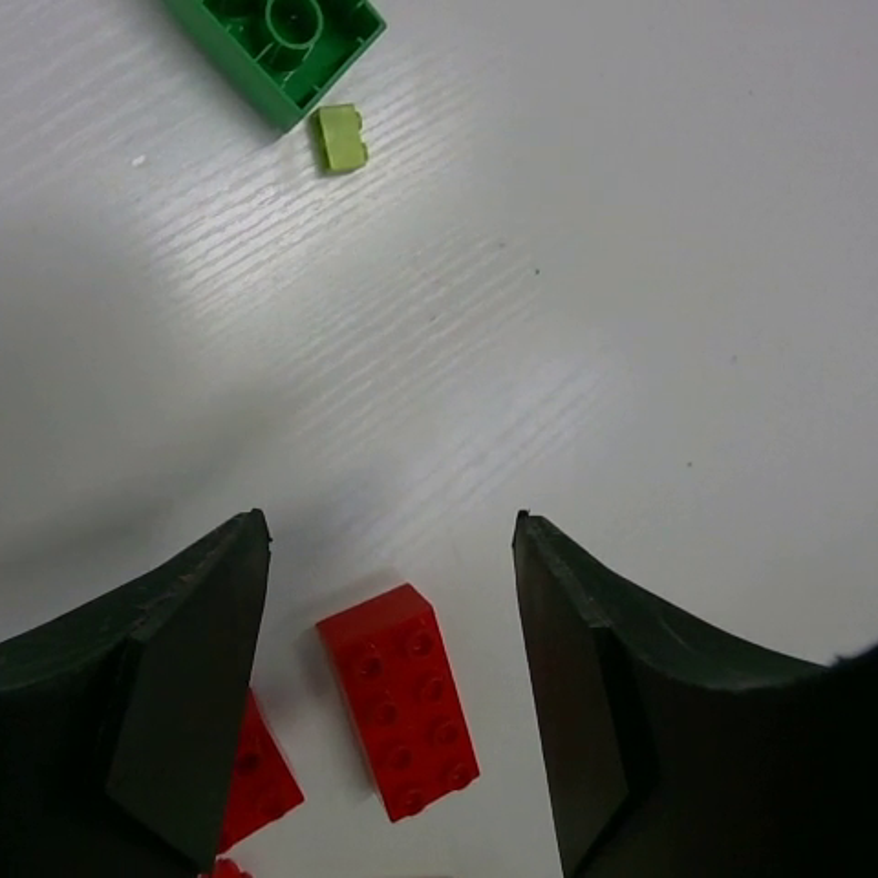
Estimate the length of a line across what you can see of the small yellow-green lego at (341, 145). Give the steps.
Real span ≈ 1.6 cm
Edges: (334, 107), (346, 171)
Apparent span = √((346 − 334)² + (171 − 107)²) = 65 px
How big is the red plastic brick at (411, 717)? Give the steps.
Real span ≈ 6.5 cm
Edges: (368, 600), (440, 796)
Apparent span = √((440 − 368)² + (796 − 600)²) = 209 px
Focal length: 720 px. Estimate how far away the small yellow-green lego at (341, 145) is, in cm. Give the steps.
Distance = focal length × real span ÷ apparent span = 720 × 1.6 ÷ 65 = 17.7 cm
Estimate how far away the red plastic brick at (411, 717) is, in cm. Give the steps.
Distance = focal length × real span ÷ apparent span = 720 × 6.5 ÷ 209 = 22.4 cm
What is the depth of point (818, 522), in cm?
29.2
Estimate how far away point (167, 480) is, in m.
0.19
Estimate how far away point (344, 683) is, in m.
0.20
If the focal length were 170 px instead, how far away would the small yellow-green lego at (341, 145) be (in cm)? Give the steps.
Distance = focal length × real span ÷ apparent span = 170 × 1.6 ÷ 65 = 4.2 cm
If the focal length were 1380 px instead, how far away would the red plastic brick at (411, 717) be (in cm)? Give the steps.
Distance = focal length × real span ÷ apparent span = 1380 × 6.5 ÷ 209 = 42.9 cm
